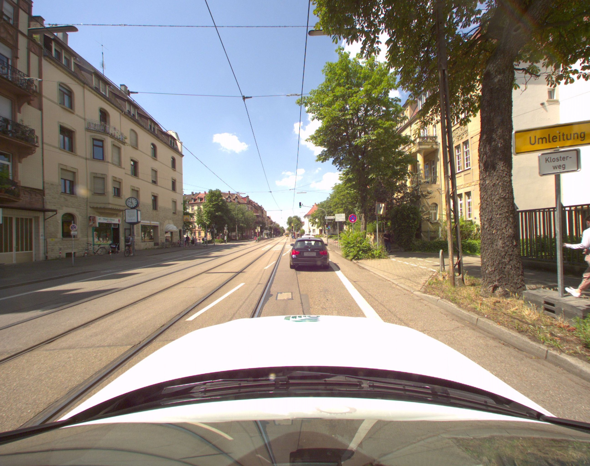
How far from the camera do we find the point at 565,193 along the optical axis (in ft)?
52.6

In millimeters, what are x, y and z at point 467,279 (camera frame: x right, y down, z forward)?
(4758, 1331, 6229)

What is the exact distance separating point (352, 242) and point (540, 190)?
48.5ft

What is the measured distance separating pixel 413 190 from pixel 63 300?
951 inches

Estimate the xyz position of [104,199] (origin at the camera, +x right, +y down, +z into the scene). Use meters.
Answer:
(-17.93, -2.92, 20.29)

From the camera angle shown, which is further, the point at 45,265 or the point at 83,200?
the point at 83,200

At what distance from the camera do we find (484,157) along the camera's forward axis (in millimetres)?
4603

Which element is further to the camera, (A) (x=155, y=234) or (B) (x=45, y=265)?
(A) (x=155, y=234)

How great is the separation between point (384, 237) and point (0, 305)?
681 inches

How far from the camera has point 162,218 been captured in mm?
31274

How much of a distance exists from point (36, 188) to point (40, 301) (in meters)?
16.1

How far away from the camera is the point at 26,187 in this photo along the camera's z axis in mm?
14986

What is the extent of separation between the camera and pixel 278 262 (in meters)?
12.5

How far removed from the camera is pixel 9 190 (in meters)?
13.6

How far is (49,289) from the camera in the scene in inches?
293

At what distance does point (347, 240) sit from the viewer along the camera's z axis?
1448 cm

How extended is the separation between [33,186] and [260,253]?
16443mm

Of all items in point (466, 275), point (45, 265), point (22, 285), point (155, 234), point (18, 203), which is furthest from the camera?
point (155, 234)

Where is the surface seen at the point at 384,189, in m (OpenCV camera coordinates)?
(6.98, -3.44, 18.05)

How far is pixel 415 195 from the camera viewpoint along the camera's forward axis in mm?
19121

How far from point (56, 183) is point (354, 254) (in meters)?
22.9

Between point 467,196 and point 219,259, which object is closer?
point 219,259

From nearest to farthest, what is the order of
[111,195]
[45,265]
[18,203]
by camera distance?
1. [45,265]
2. [18,203]
3. [111,195]
